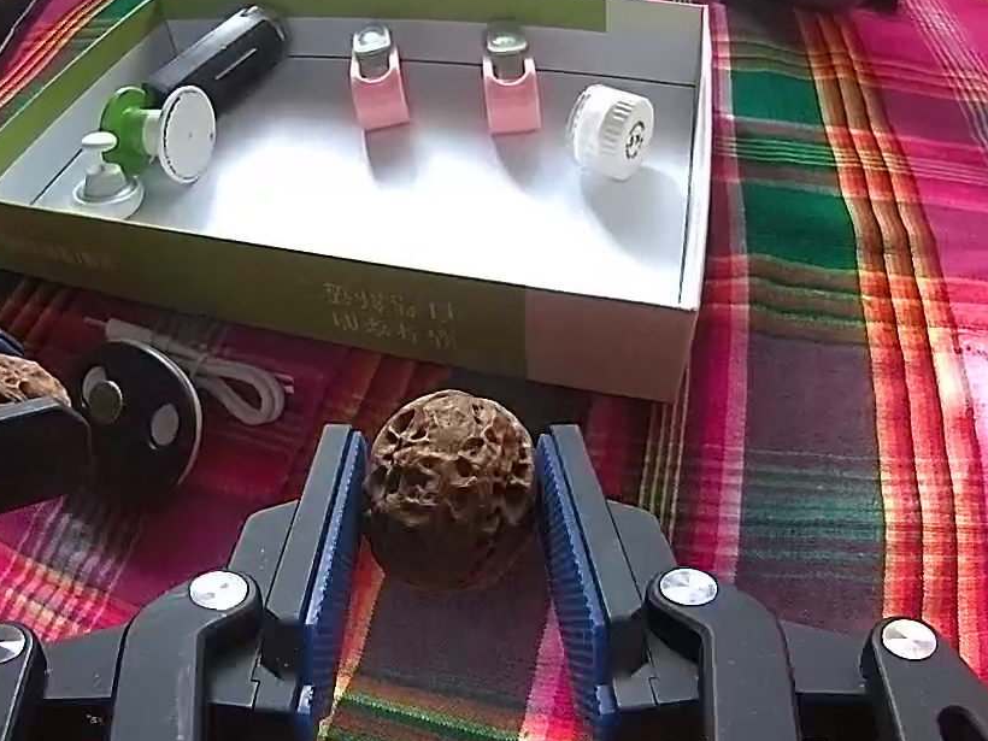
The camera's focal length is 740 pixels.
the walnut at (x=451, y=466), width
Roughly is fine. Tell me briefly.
A gripper closing on the walnut at (x=451, y=466) needs an opening of about 1 inch.
